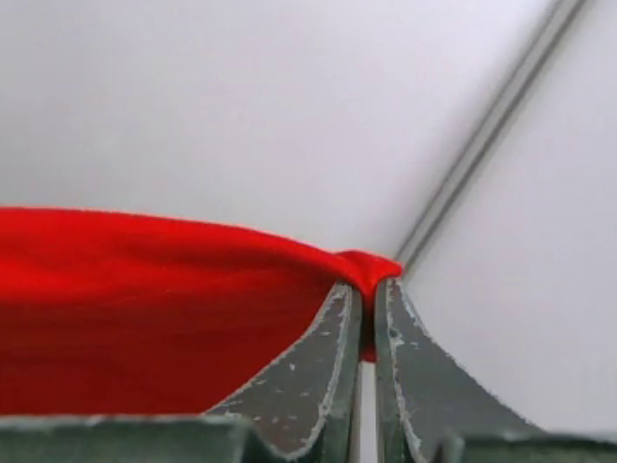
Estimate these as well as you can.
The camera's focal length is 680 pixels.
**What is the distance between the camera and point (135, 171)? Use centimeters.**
about 90.5 centimeters

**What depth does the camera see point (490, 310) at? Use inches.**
about 30.1 inches

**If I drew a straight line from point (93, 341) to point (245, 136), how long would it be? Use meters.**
about 0.706 meters

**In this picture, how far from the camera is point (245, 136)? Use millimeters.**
about 872 millimeters

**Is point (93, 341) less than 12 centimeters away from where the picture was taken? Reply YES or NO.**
NO

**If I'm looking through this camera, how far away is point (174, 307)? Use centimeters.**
about 17.6 centimeters

